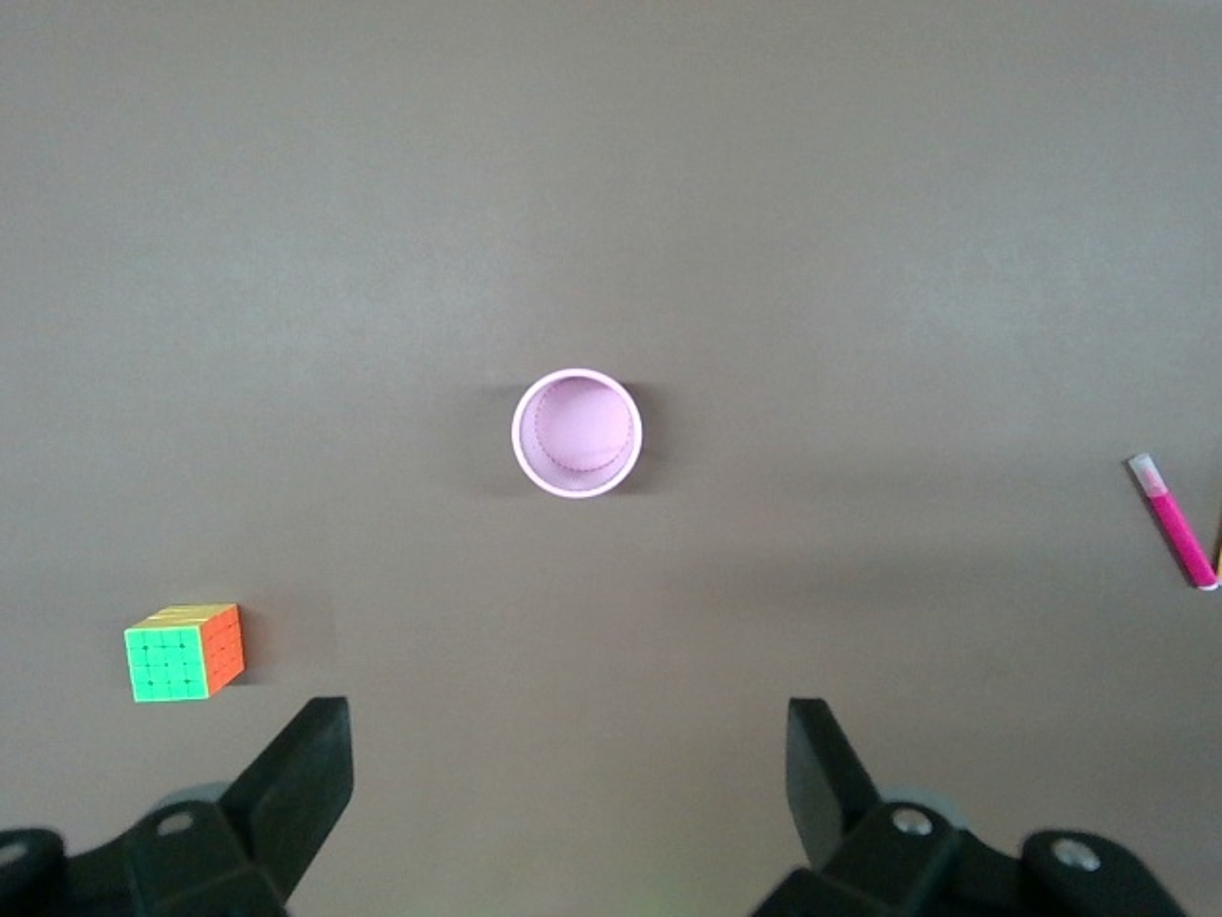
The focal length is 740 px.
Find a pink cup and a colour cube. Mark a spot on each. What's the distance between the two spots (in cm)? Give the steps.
Pink cup: pixel (579, 430), depth ≈ 60.5 cm
Colour cube: pixel (184, 650), depth ≈ 57.0 cm
Offset in the image plane ≈ 35.0 cm
Depth offset = 60.5 − 57.0 = 3.5 cm
Total distance = √(offset in the image plane² + depth offset²) = √(35.0² + 3.5²) = 35.2 cm
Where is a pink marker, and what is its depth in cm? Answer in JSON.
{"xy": [1159, 497], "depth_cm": 61.0}
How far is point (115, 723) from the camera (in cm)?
64.0
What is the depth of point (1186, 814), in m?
0.652
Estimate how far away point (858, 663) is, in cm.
63.4
